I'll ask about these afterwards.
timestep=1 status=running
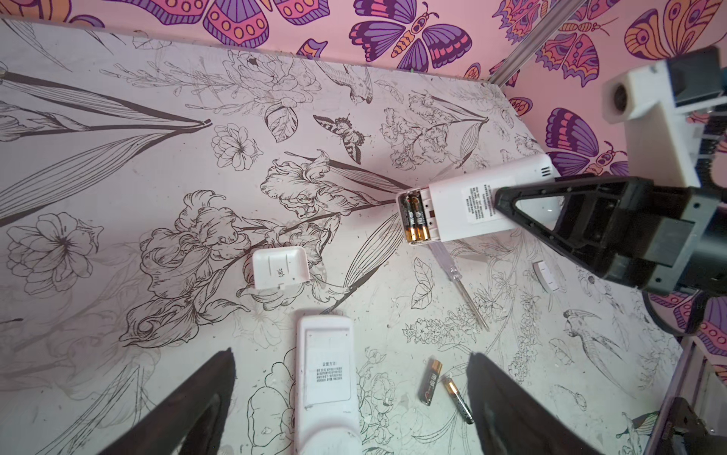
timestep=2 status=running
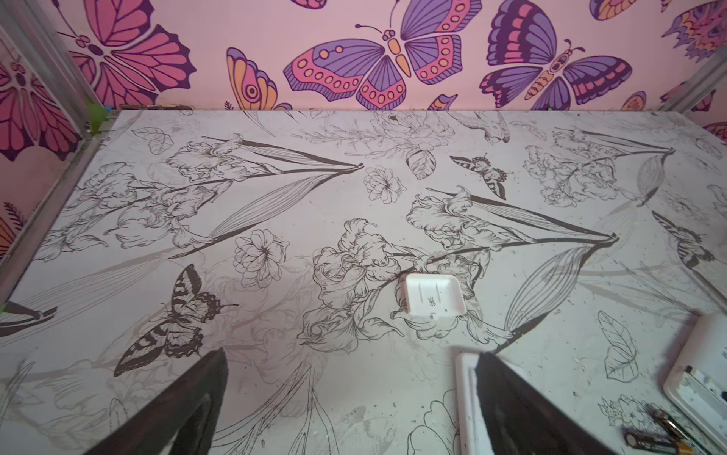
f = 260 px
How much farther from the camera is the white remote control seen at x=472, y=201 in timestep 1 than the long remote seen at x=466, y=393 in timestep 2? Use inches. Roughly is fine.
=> 1 in
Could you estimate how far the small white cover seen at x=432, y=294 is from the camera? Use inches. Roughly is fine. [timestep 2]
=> about 10 in
